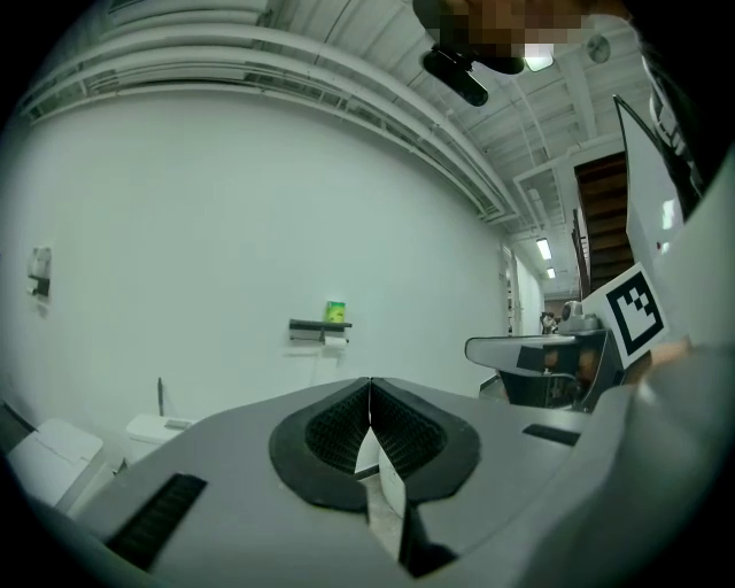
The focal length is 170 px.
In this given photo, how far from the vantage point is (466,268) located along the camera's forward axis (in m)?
1.655

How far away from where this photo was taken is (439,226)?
147.1cm

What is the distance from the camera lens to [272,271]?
2.473 ft

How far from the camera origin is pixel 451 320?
1424mm

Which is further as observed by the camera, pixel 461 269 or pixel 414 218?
pixel 461 269

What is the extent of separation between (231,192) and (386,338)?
1.178m

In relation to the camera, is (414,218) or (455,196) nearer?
(414,218)

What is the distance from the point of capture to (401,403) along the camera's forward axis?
0.078m

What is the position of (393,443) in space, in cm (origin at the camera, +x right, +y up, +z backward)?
(1.4, -8.3, -7.7)

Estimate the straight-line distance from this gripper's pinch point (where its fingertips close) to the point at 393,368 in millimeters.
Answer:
1044

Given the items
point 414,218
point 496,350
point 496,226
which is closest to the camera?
point 496,350

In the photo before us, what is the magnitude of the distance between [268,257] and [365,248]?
54.9cm

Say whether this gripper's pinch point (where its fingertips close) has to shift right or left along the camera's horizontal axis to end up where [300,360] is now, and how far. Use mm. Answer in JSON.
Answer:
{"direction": "left", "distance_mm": 336}

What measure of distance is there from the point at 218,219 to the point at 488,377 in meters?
2.876

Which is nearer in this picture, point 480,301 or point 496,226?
point 480,301

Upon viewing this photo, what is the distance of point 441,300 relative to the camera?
1368mm

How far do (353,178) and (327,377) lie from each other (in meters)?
1.228

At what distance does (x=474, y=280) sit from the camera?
5.681ft

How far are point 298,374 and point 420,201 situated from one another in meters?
1.567

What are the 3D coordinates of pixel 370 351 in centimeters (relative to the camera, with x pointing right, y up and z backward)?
(1.3, -34.2, -98.1)

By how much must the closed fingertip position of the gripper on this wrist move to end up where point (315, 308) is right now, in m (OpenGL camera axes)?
(-0.272, -0.021, -0.735)

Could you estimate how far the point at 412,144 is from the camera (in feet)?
4.172

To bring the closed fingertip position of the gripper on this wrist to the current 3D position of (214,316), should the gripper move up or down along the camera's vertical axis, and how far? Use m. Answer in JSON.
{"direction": "down", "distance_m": 0.046}

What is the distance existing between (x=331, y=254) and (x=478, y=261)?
1.767m

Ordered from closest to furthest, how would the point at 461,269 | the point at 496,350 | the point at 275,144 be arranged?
1. the point at 496,350
2. the point at 275,144
3. the point at 461,269

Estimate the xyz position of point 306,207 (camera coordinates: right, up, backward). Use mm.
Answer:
(-338, 471, -861)

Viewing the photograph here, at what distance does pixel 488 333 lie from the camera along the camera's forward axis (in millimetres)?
1834
